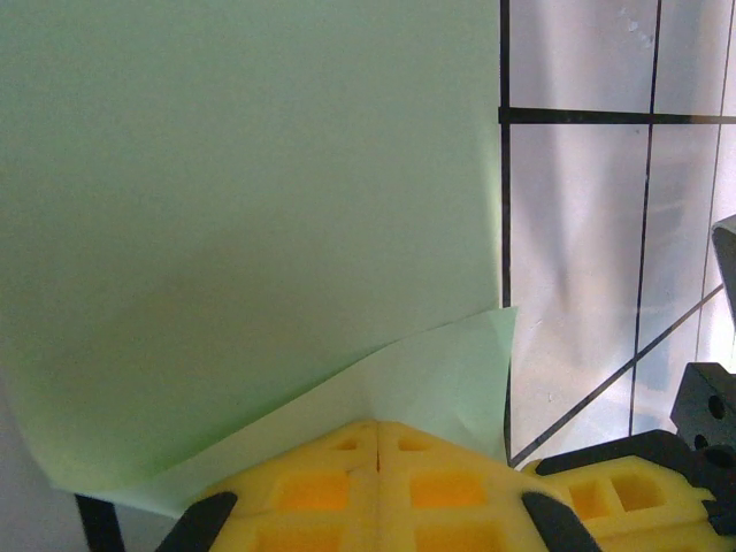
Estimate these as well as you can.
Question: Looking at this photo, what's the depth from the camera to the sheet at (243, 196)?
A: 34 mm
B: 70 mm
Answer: B

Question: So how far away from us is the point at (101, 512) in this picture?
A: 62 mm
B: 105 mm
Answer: A

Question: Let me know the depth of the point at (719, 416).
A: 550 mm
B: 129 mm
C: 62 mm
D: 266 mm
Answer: B

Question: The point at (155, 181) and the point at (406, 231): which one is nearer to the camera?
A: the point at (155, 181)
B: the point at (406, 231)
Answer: A

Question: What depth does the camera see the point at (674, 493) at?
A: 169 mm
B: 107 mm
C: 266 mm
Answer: B

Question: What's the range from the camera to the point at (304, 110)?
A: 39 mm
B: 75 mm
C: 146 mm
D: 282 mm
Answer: B

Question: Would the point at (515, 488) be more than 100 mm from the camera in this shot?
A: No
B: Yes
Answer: A

